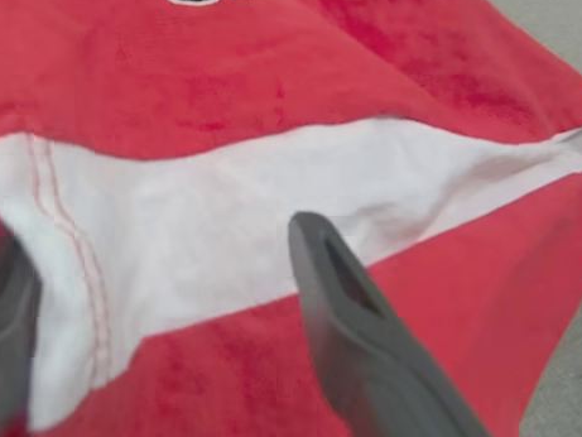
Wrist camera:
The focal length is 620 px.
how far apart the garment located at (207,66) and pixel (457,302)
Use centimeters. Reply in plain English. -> It's about 8.7 centimetres.
